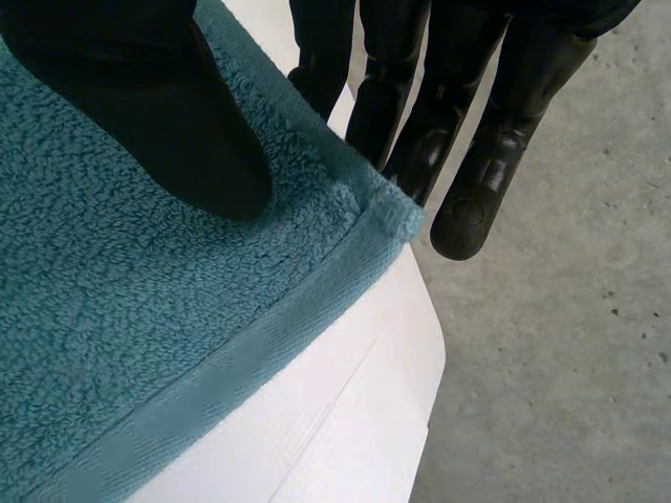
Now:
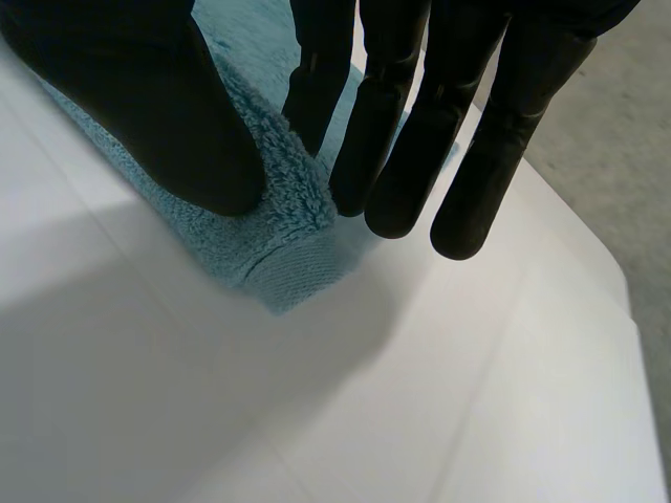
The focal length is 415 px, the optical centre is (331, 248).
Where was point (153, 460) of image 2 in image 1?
out of view
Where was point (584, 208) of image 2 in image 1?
[437, 289]
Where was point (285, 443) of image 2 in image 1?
out of view
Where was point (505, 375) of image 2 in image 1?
out of view
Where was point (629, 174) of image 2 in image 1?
[480, 276]
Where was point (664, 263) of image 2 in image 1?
[479, 357]
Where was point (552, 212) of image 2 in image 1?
[403, 299]
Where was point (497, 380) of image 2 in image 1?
out of view
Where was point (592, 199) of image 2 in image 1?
[446, 285]
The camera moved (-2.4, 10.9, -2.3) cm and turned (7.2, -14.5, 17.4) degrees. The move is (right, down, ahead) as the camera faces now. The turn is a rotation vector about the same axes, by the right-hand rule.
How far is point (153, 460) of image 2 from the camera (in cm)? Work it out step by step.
Same point in image 1: out of view, so can't triangulate
Depth by eye ≈ 9.5 cm
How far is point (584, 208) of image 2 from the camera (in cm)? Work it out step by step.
Same point in image 1: (437, 289)
Lens distortion: small
Corrected for the turn = (437, 289) rotated by (-7.2, 14.5, -17.4) degrees = (578, 294)
Disparity in y = 294 - 208 = 86 px
Pixels from centre = 294 - 248 = 46 px
Depth = (focal length × move down - pixels from centre × move ahead) / disparity = (415 × 10.9 - 46 × (-2.3)) / 86 = (4523.5 - (-105.8)) / 86 = 4629.3 / 86 = 53.8 cm
